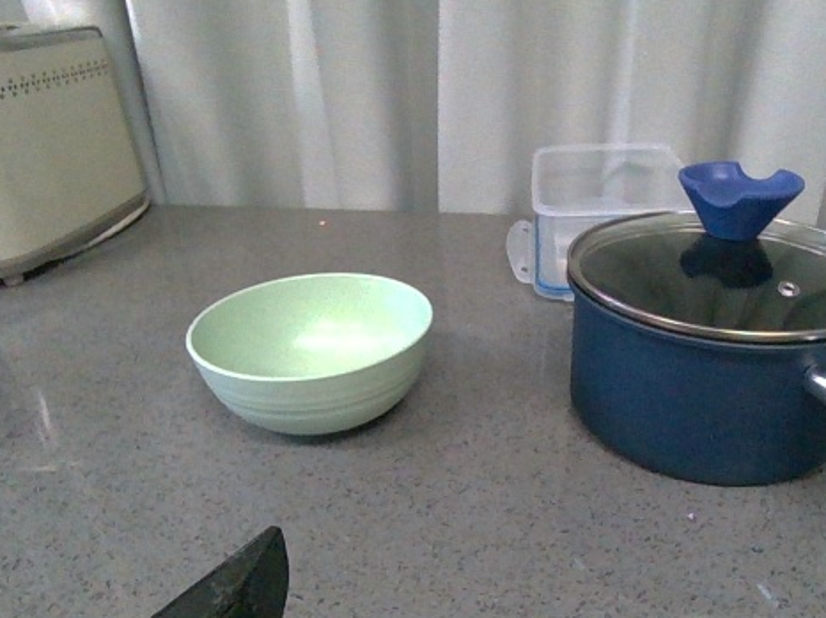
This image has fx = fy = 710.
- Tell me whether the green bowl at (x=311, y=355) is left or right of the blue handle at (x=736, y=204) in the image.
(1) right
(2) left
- (2)
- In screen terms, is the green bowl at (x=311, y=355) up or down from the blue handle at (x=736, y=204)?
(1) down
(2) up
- (1)
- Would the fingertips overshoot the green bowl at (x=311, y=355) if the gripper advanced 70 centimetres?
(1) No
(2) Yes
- (2)
